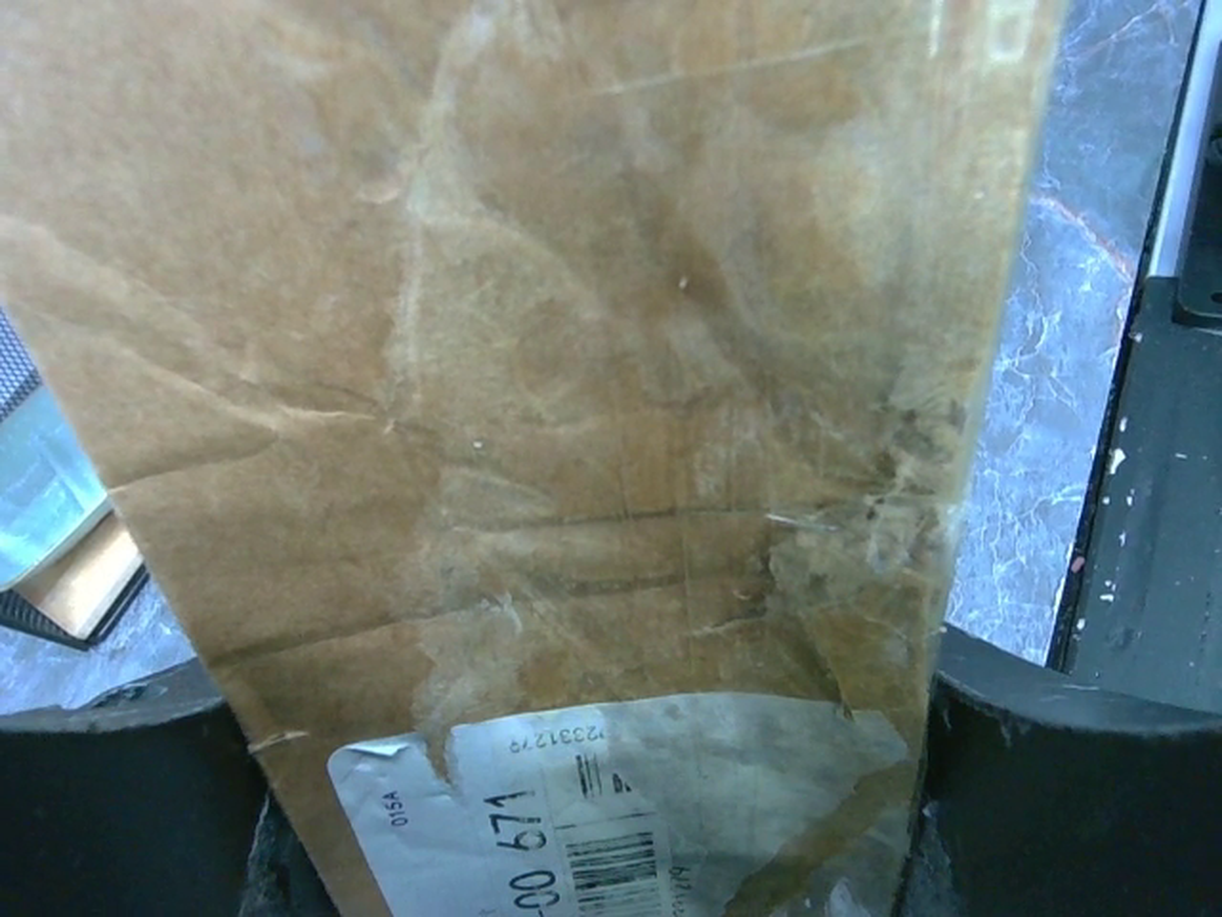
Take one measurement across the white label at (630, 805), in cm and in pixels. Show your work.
Actual size ≈ 5.5 cm
Edges: (342, 805), (839, 805)
Size in pixels = 839 − 342 = 497 px
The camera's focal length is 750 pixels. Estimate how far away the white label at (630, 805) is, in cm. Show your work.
Distance from the camera = focal length × actual size / size in pixels = 750 × 5.5 / 497 = 8.3 cm
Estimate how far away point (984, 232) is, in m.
0.061
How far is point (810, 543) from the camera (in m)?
0.071
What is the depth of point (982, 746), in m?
0.071
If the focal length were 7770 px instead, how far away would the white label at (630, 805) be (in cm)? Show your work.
Distance from the camera = focal length × actual size / size in pixels = 7770 × 5.5 / 497 = 86.0 cm
